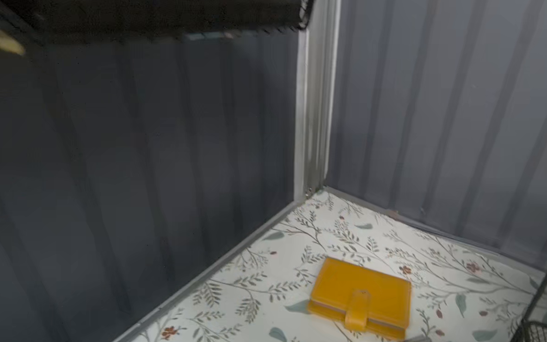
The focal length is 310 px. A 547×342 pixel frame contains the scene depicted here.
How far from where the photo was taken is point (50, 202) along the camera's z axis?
260 mm

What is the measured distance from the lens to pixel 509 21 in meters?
0.331

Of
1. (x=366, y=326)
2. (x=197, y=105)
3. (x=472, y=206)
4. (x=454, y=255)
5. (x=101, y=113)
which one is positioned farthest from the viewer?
(x=472, y=206)

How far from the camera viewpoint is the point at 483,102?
37.4 cm

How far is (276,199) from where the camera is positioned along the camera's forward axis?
21.12 inches

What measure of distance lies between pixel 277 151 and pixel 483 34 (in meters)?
0.317

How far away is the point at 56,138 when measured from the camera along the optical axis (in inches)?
9.93

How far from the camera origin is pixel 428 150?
1.449ft

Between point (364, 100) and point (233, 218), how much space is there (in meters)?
0.264

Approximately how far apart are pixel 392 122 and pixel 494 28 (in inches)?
6.71

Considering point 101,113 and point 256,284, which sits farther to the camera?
point 256,284

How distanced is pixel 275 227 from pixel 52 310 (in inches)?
10.09

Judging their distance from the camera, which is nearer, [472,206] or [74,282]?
[74,282]

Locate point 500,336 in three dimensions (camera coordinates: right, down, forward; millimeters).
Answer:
(242, 164, 289)

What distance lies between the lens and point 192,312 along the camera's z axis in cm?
34.1

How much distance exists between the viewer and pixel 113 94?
0.275 m

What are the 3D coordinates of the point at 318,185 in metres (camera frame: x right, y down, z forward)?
(0.089, 0.027, 0.585)
